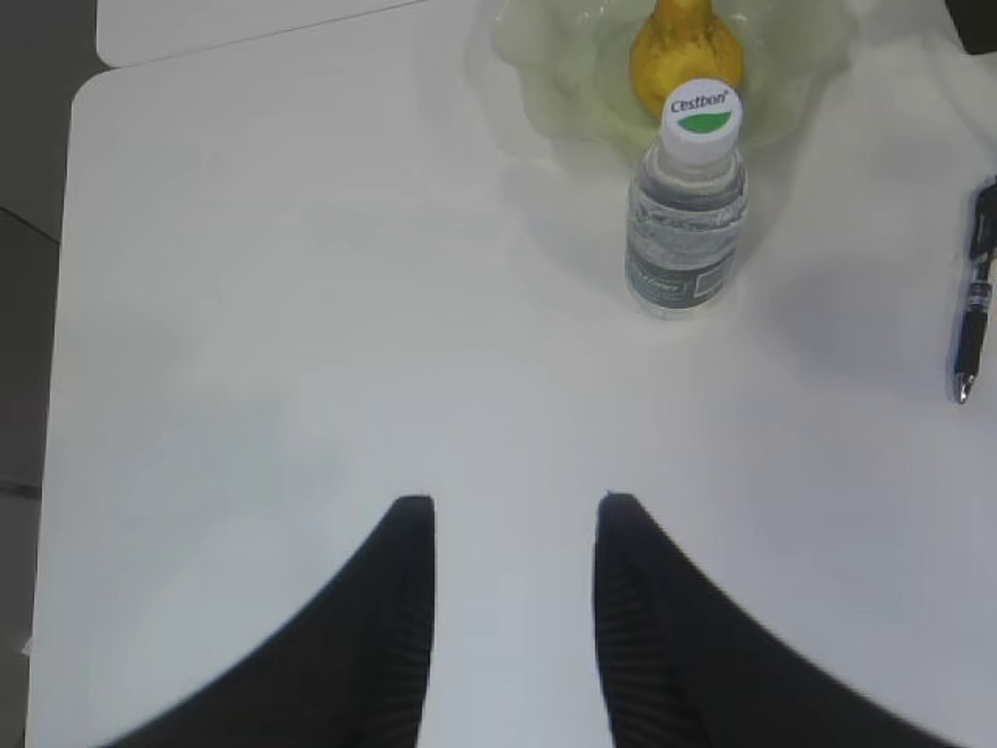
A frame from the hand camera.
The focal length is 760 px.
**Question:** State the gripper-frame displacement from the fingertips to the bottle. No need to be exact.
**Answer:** Right 8 centimetres; up 2 centimetres; forward 24 centimetres

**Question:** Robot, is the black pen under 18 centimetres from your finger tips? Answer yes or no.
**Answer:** No

